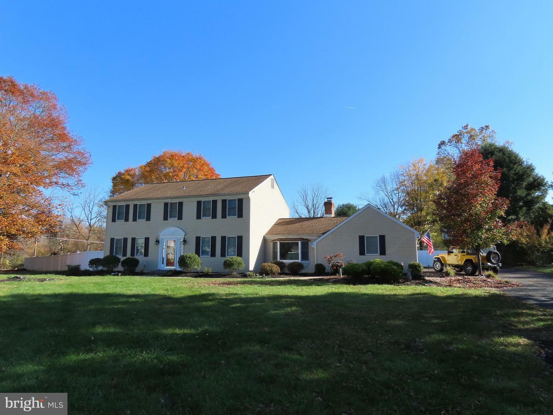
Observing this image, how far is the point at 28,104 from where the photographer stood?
23.9 m

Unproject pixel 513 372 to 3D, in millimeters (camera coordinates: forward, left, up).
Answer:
(4441, -3401, -2360)

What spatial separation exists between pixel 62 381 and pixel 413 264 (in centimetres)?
1710

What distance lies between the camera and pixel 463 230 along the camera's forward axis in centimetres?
1745

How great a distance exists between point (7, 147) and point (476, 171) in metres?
26.1

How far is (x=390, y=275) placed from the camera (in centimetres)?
1505

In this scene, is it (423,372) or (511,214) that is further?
(511,214)

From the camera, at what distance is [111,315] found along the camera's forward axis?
695cm

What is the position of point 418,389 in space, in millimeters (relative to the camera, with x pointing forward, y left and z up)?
(3904, -1789, -2288)

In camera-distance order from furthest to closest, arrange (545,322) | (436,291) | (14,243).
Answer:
(14,243) → (436,291) → (545,322)

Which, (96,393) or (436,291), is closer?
(96,393)

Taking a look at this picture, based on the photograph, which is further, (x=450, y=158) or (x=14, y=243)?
(x=450, y=158)

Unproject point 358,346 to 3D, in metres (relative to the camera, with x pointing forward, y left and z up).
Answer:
(5.39, -1.43, -2.42)

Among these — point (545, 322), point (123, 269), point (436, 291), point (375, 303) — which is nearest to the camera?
point (545, 322)

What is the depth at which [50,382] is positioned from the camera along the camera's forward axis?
12.5 feet

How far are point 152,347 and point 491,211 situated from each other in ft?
61.4

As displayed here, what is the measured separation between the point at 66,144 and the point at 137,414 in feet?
92.2

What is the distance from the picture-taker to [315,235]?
74.4ft

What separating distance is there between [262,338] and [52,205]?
1972 cm

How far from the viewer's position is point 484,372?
4.38m

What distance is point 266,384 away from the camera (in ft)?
13.0

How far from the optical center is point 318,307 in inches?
327

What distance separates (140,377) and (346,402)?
2633 mm
